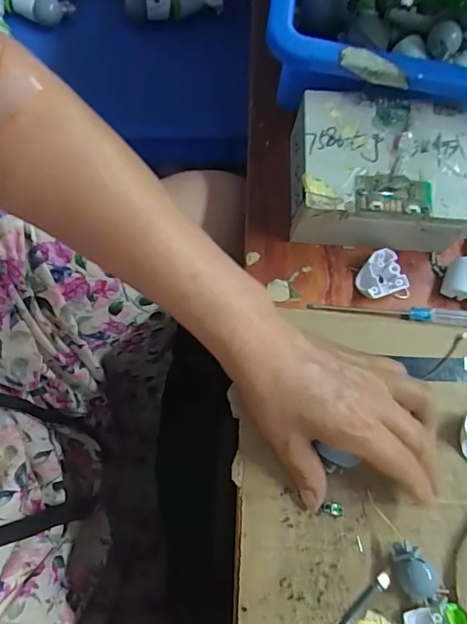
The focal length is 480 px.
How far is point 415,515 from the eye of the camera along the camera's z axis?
1.032 feet

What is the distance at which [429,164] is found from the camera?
0.343 meters

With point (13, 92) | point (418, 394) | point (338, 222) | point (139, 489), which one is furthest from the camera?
point (139, 489)

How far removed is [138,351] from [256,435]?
21.4cm

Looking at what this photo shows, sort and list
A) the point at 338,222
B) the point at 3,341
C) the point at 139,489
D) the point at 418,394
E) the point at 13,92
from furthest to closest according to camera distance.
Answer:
1. the point at 139,489
2. the point at 3,341
3. the point at 338,222
4. the point at 418,394
5. the point at 13,92

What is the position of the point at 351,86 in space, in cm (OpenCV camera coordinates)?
(8.1, -15.4, 34.7)

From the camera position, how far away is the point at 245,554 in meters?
0.298

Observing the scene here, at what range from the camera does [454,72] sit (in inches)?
12.95

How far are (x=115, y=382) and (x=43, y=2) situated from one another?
51.8 centimetres

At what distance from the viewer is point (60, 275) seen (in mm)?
388

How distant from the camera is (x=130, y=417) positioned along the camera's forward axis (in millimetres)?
613

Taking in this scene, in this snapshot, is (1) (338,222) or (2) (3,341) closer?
(1) (338,222)

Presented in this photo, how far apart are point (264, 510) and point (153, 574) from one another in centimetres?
39.4

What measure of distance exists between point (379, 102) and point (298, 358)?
0.200 meters

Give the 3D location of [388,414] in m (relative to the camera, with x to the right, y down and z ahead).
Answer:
(0.091, 0.060, 0.282)

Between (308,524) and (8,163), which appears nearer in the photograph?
(8,163)

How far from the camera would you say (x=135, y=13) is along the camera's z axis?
2.275 feet

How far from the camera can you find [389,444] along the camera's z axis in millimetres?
273

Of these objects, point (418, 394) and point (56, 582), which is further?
point (56, 582)

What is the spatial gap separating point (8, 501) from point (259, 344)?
0.252 metres

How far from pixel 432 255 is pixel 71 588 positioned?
1.382 feet

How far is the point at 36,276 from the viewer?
0.384 metres

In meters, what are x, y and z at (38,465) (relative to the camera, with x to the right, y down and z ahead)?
(-0.175, 0.139, 0.424)
